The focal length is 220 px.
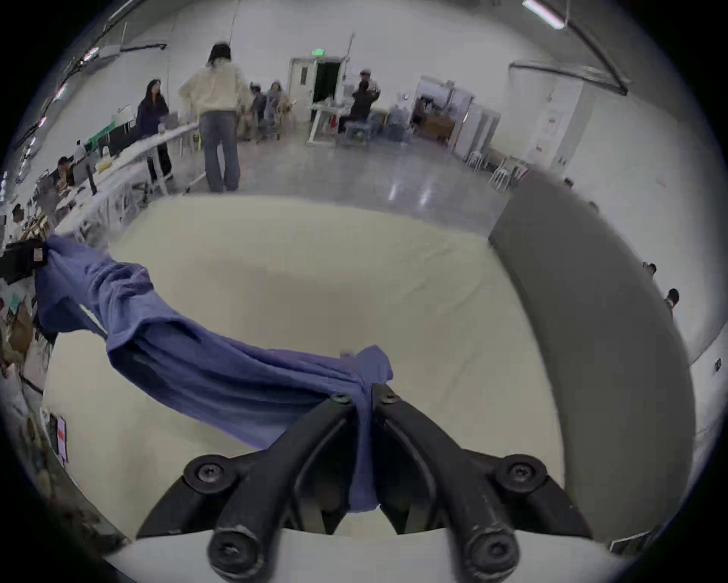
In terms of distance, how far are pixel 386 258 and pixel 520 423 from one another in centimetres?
70.4

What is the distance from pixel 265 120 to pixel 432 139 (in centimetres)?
514.2

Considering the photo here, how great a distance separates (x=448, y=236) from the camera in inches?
38.03

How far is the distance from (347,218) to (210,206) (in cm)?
68.9

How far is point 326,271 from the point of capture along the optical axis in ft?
2.218

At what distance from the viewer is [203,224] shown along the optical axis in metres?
0.730

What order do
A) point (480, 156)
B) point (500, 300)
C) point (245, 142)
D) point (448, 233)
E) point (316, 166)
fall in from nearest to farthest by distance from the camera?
point (500, 300) → point (448, 233) → point (316, 166) → point (245, 142) → point (480, 156)

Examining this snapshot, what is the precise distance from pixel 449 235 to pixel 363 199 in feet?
4.596

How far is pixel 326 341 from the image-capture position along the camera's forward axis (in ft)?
1.725

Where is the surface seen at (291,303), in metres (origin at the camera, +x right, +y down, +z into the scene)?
(-0.203, 0.033, 0.577)

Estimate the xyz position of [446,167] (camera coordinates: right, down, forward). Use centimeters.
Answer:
(175.7, -265.5, 391.5)

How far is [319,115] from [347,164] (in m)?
1.150

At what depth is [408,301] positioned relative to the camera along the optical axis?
0.657 m

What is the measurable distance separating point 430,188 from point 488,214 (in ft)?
3.088

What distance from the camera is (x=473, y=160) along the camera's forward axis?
15.046 feet

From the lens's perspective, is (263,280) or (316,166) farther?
(316,166)

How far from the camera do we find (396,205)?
217.3cm

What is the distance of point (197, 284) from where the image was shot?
0.549 meters

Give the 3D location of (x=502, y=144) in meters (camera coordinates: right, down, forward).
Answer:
(4.402, -4.674, 4.829)

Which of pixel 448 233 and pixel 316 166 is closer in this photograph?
pixel 448 233

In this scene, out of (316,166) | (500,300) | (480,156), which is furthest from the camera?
(480,156)

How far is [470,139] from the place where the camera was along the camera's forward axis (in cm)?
442.4

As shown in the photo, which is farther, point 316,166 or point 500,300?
point 316,166
